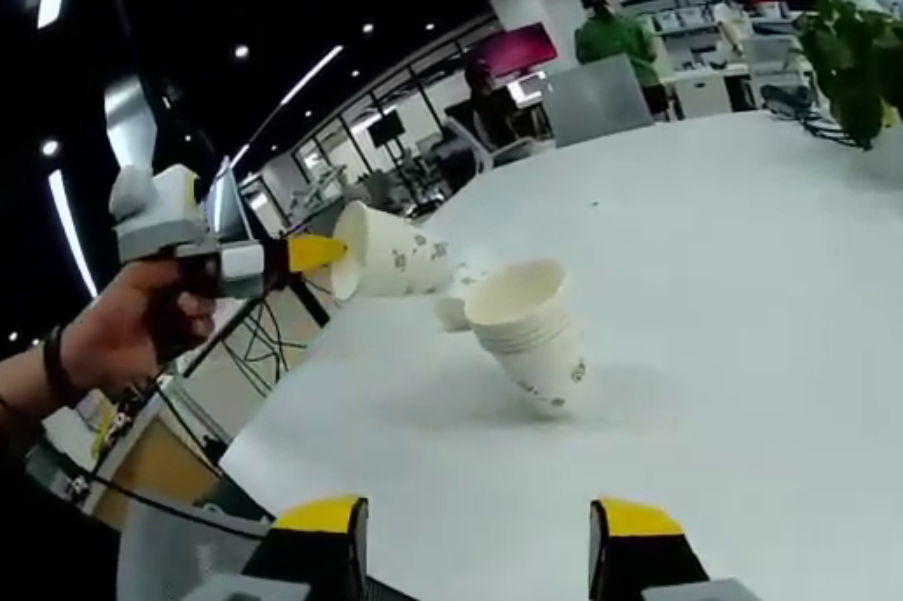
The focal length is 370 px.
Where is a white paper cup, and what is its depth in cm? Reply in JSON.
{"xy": [549, 373], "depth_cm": 24.7}
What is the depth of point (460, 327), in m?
0.455
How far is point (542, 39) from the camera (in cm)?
218.2
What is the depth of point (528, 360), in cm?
23.9
